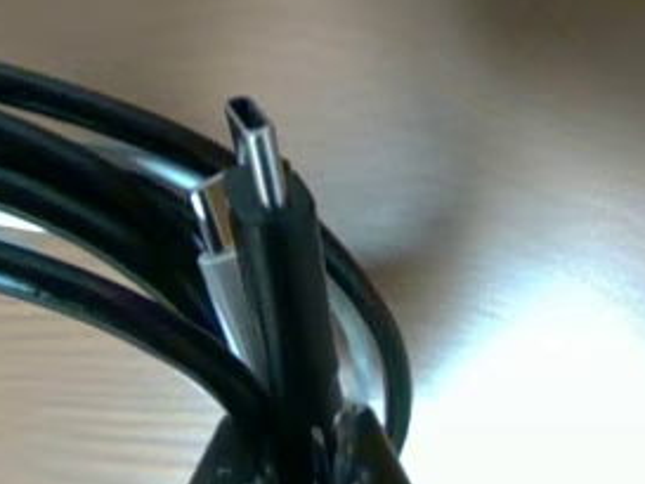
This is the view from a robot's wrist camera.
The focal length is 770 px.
the depth at the point at (381, 36) in cm? A rough figure will do.
approx. 16 centimetres
the depth at the point at (513, 426) in cm? A rough figure will do.
approx. 17 centimetres
the depth at the point at (90, 329) in cm? A rough figure will do.
approx. 21 centimetres
the depth at the point at (485, 83) in cm? A rough figure will do.
approx. 16 centimetres
